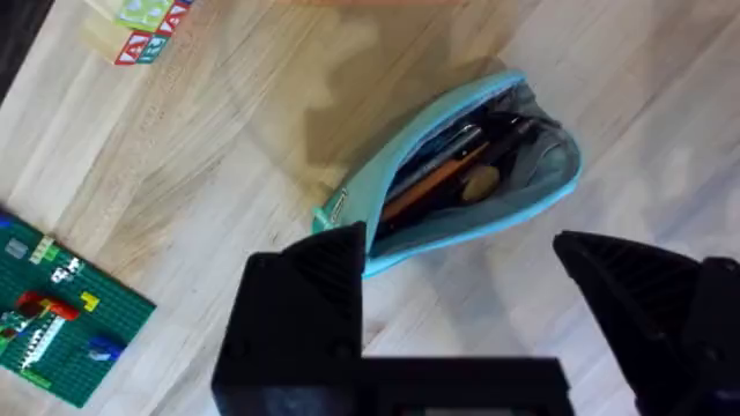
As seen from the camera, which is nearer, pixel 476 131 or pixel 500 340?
pixel 476 131

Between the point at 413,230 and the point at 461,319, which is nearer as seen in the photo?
the point at 413,230

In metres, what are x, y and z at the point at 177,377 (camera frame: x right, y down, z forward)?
(-0.203, 0.177, 0.451)

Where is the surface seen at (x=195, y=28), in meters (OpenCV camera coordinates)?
(-0.144, -0.155, 0.354)

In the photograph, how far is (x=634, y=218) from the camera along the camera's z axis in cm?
40.6

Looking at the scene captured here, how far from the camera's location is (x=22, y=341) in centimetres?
43.3

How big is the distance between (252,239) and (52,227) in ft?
0.625

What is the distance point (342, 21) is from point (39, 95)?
0.894ft

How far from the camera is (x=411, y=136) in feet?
0.972

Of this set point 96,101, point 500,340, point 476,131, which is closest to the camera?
point 476,131

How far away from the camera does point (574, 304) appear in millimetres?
432

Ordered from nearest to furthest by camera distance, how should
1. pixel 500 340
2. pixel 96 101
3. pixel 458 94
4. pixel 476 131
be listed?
pixel 458 94, pixel 476 131, pixel 96 101, pixel 500 340

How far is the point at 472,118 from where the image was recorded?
0.345 m

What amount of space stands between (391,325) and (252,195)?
0.628 ft

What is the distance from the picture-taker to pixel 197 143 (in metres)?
0.381

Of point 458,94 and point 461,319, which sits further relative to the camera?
point 461,319

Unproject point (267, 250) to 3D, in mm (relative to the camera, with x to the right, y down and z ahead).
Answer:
(-97, 37, 411)

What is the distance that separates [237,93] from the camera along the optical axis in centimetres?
36.9

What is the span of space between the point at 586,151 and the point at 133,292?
458 mm

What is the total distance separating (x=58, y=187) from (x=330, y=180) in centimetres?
25.3

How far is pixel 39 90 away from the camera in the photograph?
367 millimetres

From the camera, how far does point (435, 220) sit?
1.146 feet

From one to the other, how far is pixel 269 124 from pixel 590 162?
296mm
